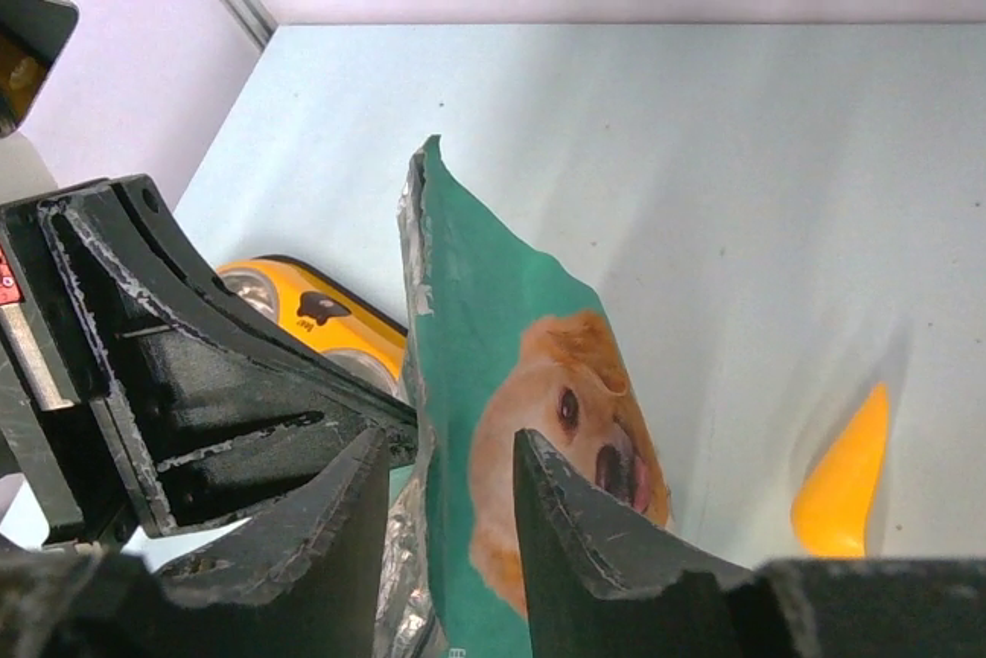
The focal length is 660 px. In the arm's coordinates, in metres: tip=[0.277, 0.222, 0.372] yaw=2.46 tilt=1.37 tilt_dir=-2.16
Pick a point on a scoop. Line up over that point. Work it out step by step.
Scoop: at (839, 488)
Going straight down, the gripper lands at: (649, 610)
Offset right in the image ~ 0.123 m
Offset up in the image ~ 0.058 m
Image right, in the arm's axes = (cos(yaw), sin(yaw)) = (cos(2.46), sin(2.46)) = (-0.777, 0.630)
Image up, in the arm's axes = (-sin(yaw), cos(yaw)) = (-0.630, -0.777)
Move = offset right * image right + offset up * image up = 0.123 * (-0.777, 0.630) + 0.058 * (-0.630, -0.777) = (-0.132, 0.032) m
New position = tip + move = (0.277, 0.222) + (-0.132, 0.032) = (0.145, 0.254) m
Length of the move = sqrt((-0.132)**2 + 0.032**2) = 0.136 m
Lined up already (within 0.02 m)? 0.136 >= 0.02, so no
